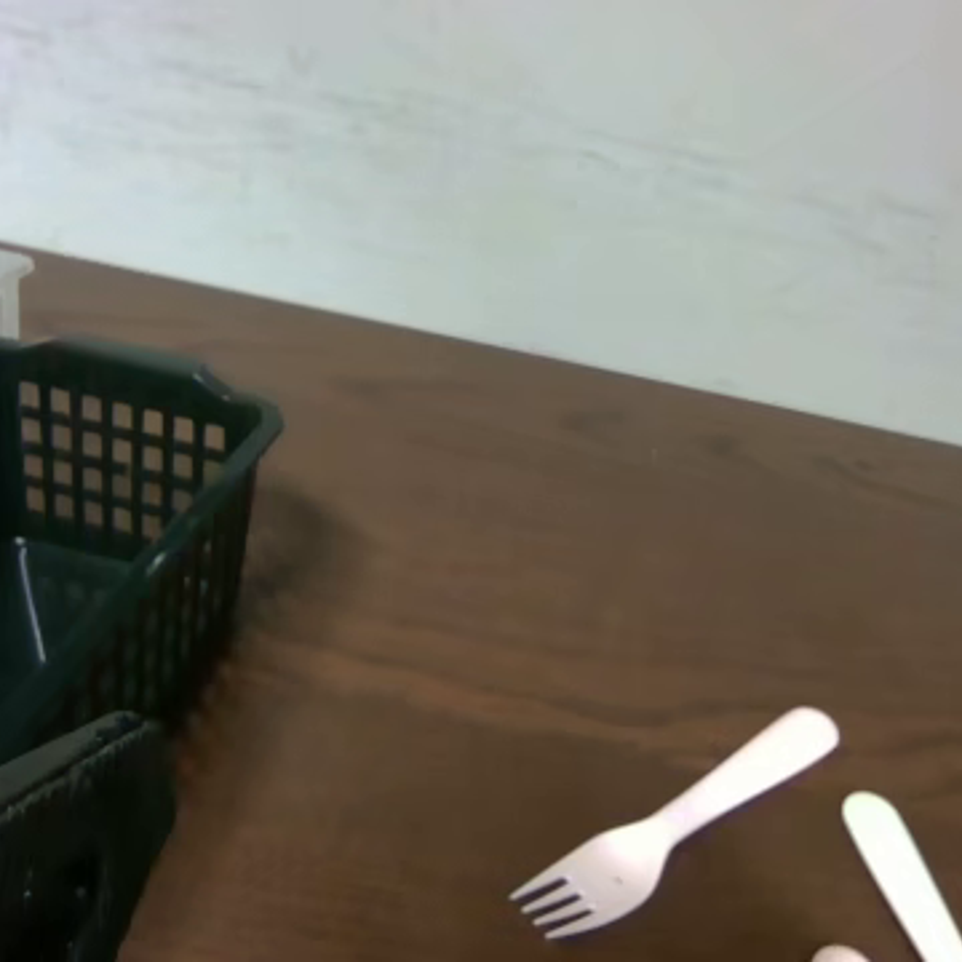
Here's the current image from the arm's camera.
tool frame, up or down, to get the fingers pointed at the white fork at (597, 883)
Down
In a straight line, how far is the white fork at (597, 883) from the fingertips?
Approximately 19.9 cm
